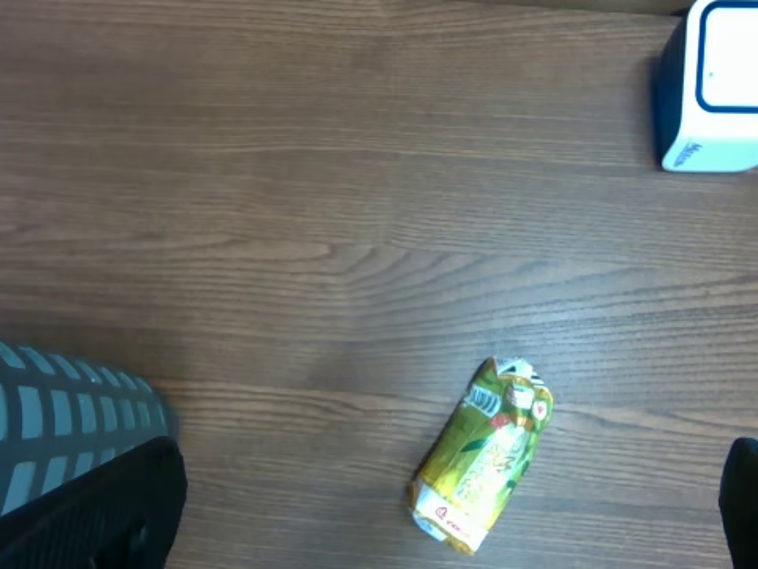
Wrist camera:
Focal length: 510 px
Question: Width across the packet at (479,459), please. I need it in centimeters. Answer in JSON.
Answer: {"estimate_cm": 6.6}

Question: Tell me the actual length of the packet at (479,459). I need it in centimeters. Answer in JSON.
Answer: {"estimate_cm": 13.8}

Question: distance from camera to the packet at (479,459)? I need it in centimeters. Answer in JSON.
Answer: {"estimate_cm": 36.3}

